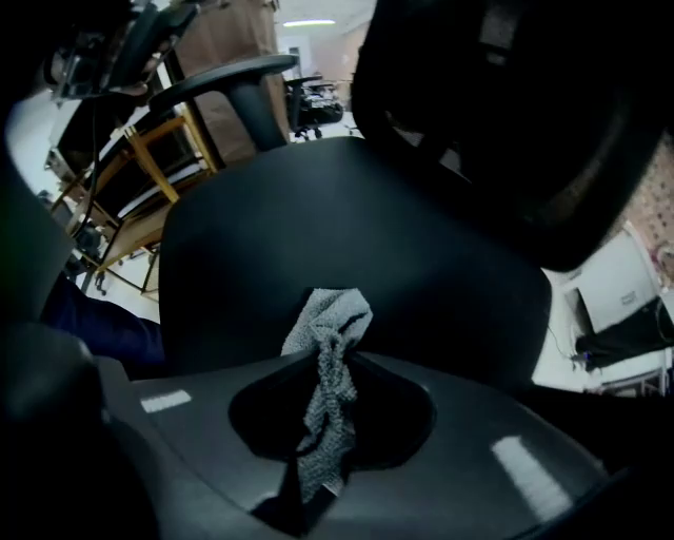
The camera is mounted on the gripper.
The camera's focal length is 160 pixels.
For the grey cloth seen at (329, 385) versus the surface at (312, 303), closer to the camera is the grey cloth seen at (329, 385).
Between the surface at (340, 386) and the surface at (272, 149), the one more in the foreground is the surface at (340, 386).
From the viewpoint of this photo, the surface at (316, 302) is 12.4 centimetres away.
The surface at (323, 407) lies at roughly 8.4 centimetres from the camera.
The z-distance from the camera to the surface at (359, 313) is 11.8 centimetres.
The distance from the grey cloth seen at (329, 385) to the surface at (359, 313) is 5.5 centimetres.
